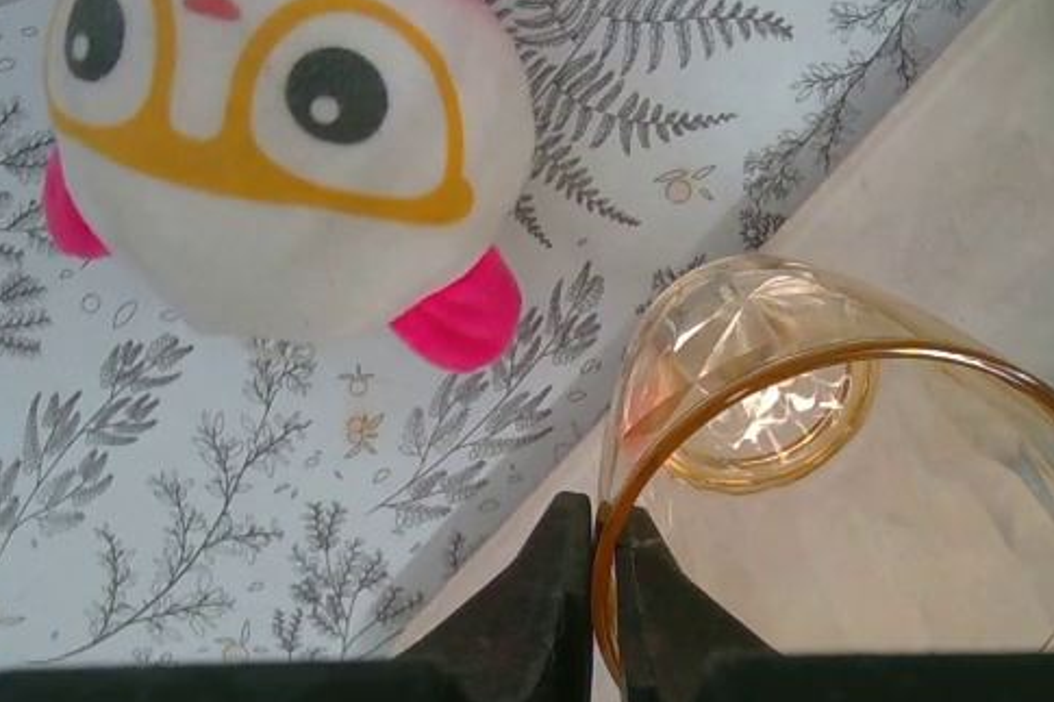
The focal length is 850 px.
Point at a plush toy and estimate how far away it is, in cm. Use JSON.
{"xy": [292, 105], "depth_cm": 18.2}
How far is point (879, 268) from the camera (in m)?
0.263
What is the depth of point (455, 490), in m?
0.285
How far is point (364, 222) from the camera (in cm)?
19.5
